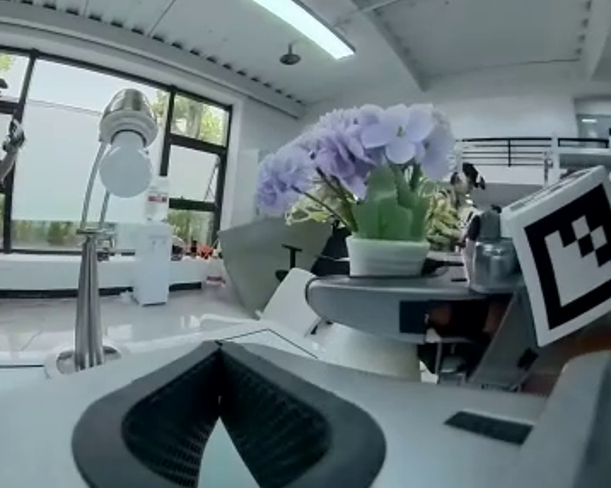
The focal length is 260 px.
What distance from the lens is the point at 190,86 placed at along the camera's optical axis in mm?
2514

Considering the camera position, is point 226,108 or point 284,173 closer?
point 284,173

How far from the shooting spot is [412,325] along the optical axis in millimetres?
144

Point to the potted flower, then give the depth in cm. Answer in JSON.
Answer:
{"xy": [372, 173], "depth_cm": 15.8}

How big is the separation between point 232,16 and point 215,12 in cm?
15.7

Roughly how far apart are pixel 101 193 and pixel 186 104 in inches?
60.64

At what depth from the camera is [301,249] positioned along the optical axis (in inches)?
116.41

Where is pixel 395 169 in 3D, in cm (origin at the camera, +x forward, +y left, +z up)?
(15.4, -5.4, 4.2)

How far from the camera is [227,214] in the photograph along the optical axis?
3285 millimetres

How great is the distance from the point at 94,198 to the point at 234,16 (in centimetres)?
229.0

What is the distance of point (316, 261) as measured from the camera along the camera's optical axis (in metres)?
2.919

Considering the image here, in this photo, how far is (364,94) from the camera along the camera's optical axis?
10.484ft

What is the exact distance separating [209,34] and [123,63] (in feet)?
3.159

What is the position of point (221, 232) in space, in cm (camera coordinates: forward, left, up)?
(241.6, 81.1, 10.2)

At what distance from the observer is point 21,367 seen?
0.742 feet

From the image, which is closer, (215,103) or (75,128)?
(75,128)

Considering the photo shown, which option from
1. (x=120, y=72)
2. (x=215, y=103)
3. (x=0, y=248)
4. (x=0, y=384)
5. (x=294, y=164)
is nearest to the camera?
(x=294, y=164)

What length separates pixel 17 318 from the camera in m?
1.180
